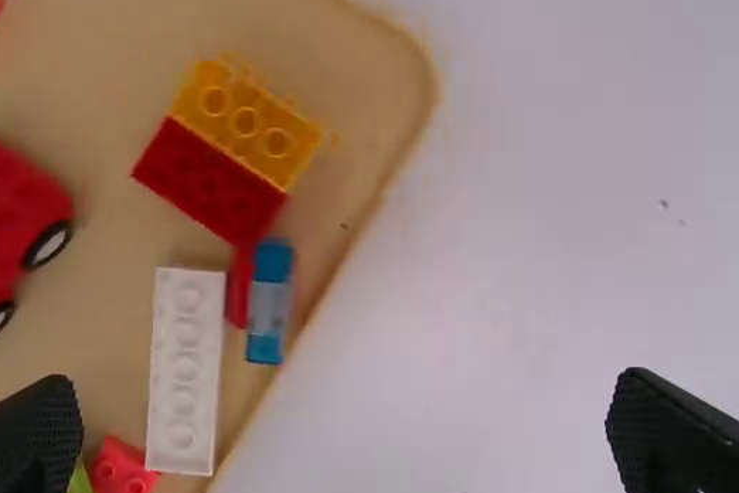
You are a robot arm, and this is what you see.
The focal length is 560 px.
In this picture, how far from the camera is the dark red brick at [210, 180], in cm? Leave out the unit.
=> 24.5
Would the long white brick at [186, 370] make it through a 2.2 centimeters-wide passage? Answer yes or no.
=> no
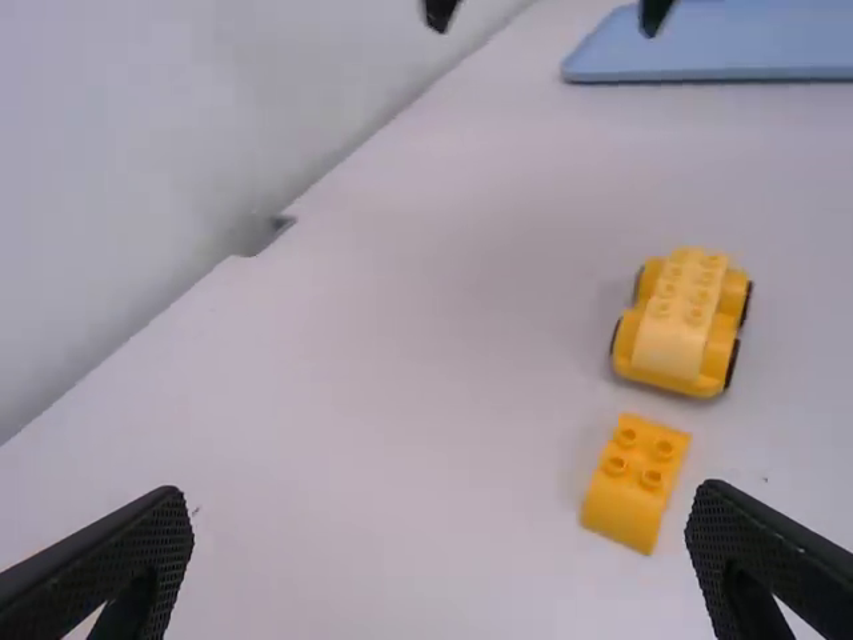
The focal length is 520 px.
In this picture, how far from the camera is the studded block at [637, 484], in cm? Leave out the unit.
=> 22.4
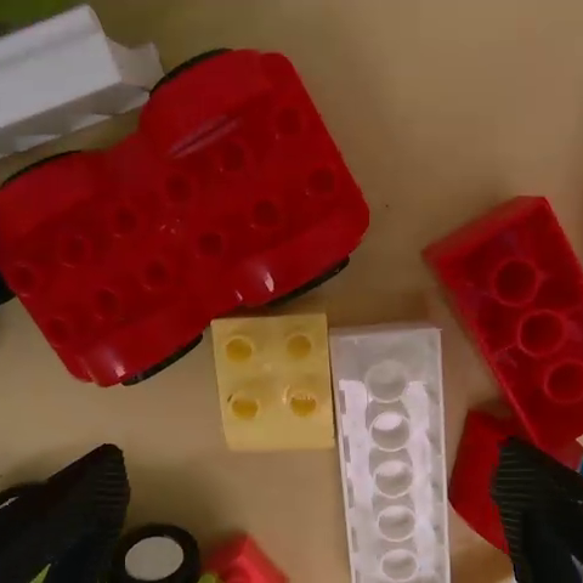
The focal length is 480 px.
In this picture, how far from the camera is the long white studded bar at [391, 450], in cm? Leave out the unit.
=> 14.1
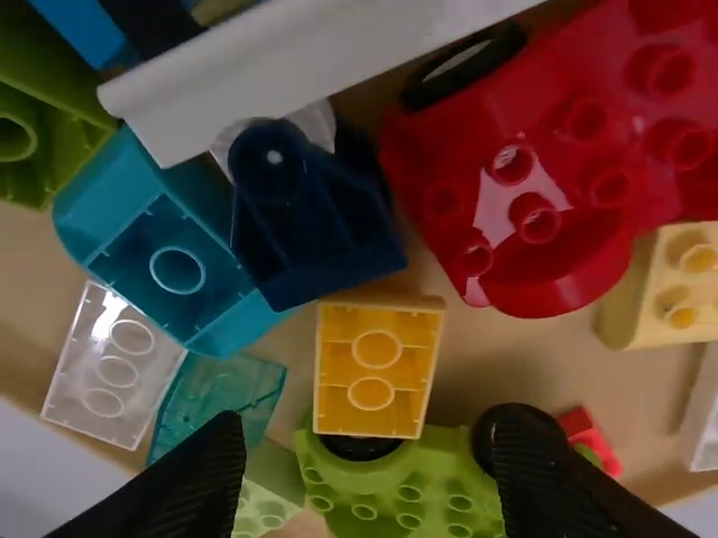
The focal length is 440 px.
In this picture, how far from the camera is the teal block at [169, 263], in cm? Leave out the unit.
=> 10.2
